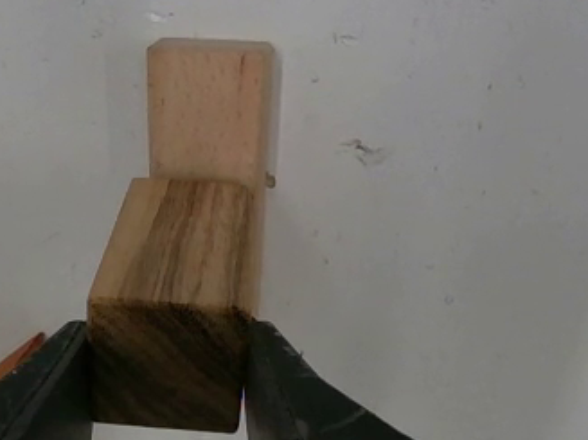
> Would the brown wooden block at (171, 299) make it through a 1 centimeter-wide passage? Format: JSON
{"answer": false}
> In this picture, how far from the camera is the brown wooden block at (171, 299) (centimeters)? Round it. Format: JSON
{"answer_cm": 13}
